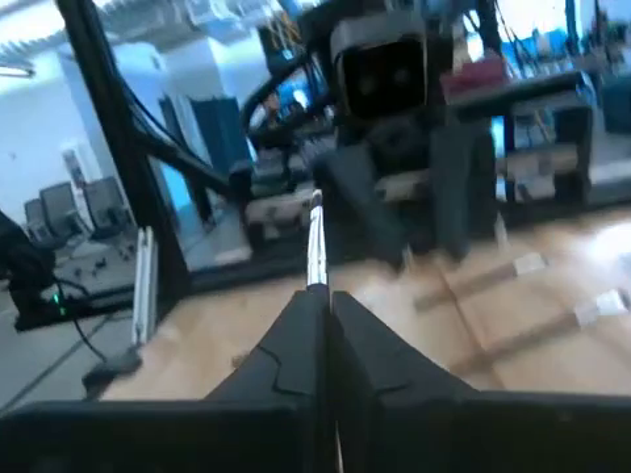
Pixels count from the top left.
Query: Please determine how far apart point (13, 61) and point (96, 26) are. I need it in m. Leave out the unit.
Result: 4.3
Query: Tell me the distance between the camera and point (233, 24). I need it in m. Leave out the unit.
Result: 4.7
Query: Range to point (8, 141) (m)? Leave out the unit.
Result: 3.8
